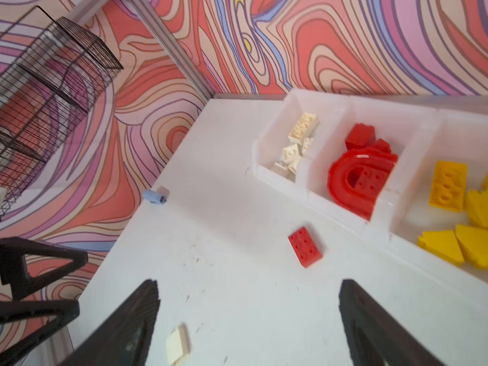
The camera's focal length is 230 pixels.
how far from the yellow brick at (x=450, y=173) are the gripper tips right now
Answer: My estimate: 13.4 inches.
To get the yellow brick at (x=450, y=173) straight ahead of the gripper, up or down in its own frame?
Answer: Move down.
